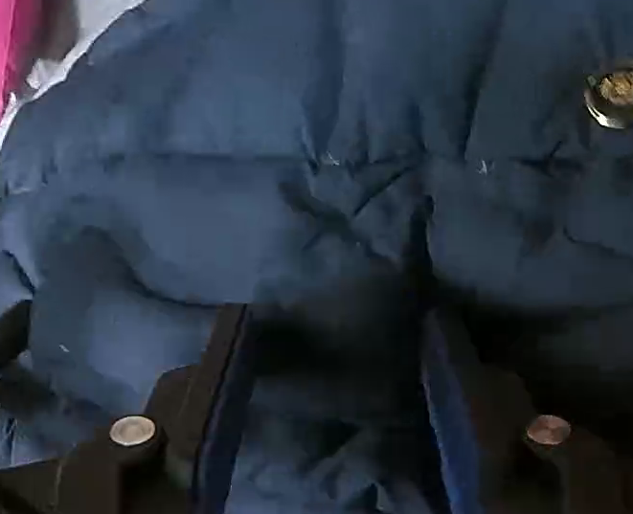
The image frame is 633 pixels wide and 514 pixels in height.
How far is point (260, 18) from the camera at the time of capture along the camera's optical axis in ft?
0.487

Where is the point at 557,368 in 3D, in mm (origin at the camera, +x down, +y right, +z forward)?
(22, 44, 100)

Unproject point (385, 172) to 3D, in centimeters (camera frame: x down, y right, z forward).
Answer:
(-1.8, 1.5, 12.3)

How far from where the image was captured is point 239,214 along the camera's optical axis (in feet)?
0.436

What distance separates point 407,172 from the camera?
12.0cm

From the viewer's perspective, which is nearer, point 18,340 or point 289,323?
point 289,323

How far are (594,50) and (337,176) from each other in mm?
61

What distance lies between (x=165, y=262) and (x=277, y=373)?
1.68 inches

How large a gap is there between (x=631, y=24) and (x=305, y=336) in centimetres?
9.3

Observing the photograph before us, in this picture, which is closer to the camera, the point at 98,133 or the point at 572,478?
the point at 572,478

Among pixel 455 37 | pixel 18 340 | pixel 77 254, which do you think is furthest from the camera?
pixel 18 340

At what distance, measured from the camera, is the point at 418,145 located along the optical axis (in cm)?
12.1

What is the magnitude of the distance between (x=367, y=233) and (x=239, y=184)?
35 mm

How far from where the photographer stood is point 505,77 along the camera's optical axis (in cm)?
11.0

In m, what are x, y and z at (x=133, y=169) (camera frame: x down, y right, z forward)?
(-0.024, -0.053, 0.163)

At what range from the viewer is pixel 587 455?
7.0 cm

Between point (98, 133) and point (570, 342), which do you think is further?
point (98, 133)

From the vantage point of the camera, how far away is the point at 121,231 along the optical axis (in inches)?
6.30

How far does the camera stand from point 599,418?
3.76 inches

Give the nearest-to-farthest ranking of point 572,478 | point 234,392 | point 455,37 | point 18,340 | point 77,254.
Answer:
point 572,478 < point 234,392 < point 455,37 < point 77,254 < point 18,340

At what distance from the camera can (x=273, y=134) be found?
0.443 feet

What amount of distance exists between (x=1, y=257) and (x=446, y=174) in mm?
222

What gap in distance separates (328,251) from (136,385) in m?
0.062
